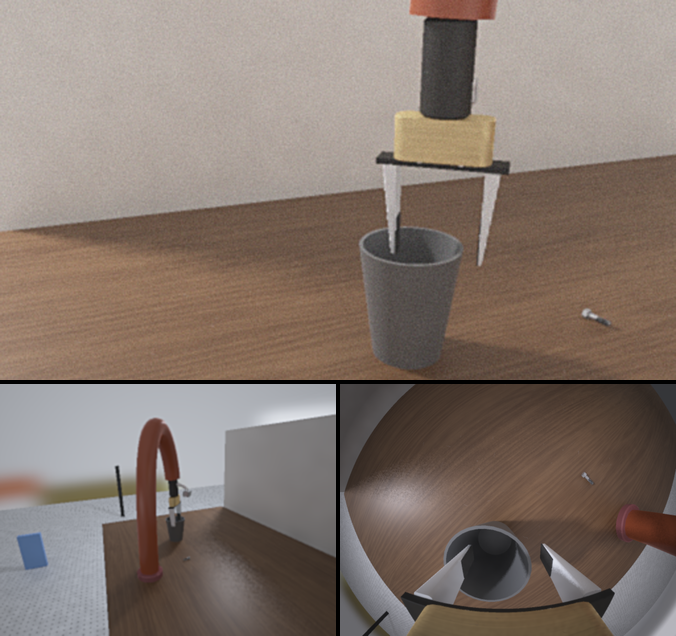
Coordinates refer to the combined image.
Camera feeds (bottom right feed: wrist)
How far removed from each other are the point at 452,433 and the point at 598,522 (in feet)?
1.10

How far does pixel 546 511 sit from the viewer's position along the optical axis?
0.22 metres

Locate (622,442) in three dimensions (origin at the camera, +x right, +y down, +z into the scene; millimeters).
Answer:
(286, -168, 206)

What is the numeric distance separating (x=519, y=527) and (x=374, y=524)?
1.243ft

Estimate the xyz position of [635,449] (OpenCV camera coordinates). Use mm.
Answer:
(349, -165, 206)

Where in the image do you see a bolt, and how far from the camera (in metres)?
(586, 478), 0.207 metres

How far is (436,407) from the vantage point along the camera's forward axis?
0.650 feet

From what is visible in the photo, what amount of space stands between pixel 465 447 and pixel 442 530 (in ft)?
0.52

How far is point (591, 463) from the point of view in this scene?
21.1cm

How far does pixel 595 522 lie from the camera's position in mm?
221

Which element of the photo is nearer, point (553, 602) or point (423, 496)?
point (423, 496)

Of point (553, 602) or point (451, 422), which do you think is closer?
point (451, 422)

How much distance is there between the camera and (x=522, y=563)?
141 millimetres

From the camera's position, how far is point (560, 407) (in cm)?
20.1

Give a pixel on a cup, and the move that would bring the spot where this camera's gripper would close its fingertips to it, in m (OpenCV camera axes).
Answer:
(492, 561), offset (-0.025, 0.040, 0.068)

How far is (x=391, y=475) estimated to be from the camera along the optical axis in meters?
0.21

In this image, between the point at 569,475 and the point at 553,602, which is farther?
the point at 553,602

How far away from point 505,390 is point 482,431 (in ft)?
0.40

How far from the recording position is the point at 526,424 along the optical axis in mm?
205
